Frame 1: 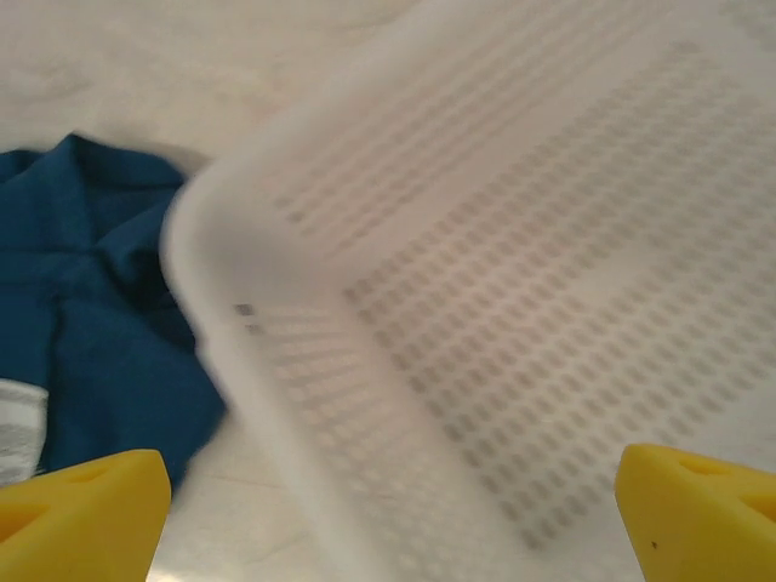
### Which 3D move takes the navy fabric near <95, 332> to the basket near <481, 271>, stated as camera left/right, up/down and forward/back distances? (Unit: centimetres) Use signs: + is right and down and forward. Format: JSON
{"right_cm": 20.5, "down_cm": -3.2, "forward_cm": 3.2}

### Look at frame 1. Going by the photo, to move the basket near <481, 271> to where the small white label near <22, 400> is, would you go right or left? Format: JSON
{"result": "left"}

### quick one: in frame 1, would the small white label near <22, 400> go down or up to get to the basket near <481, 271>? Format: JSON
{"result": "up"}

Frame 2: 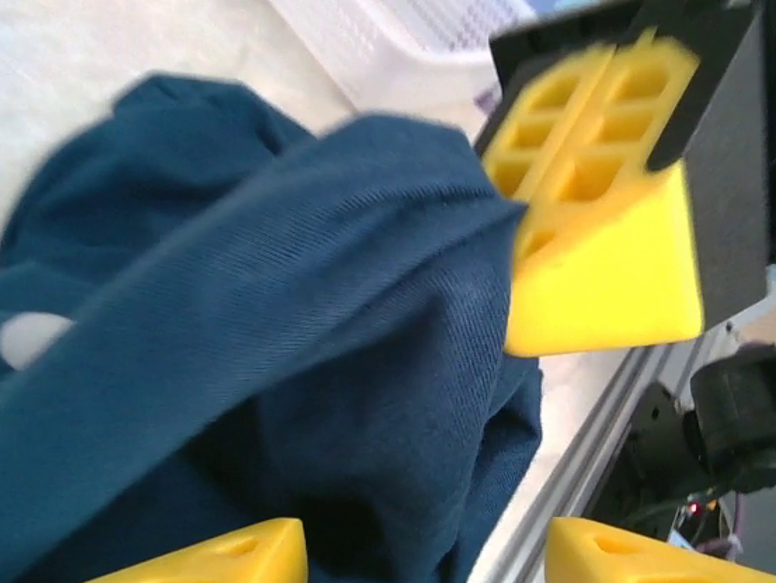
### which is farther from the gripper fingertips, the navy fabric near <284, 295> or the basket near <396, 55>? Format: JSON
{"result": "basket"}

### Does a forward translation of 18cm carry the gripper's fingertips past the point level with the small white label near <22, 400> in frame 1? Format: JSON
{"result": true}

